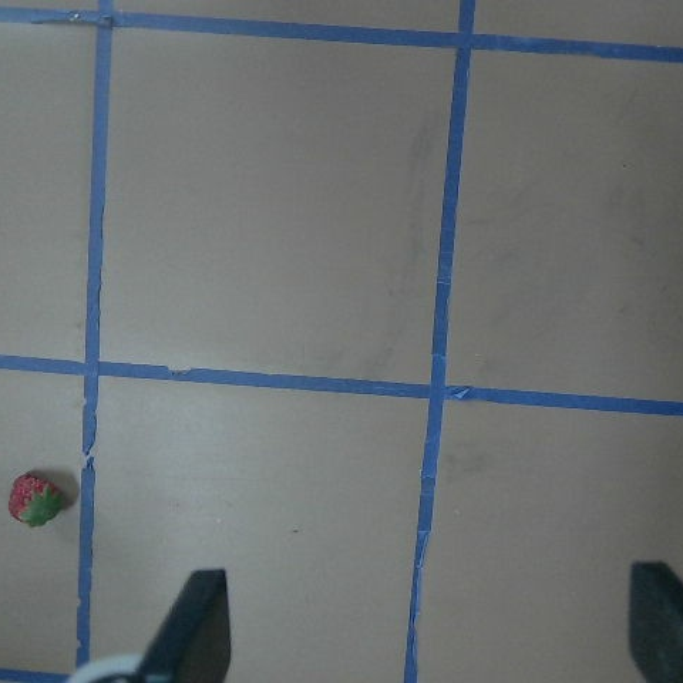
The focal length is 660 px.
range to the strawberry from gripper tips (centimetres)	38.5
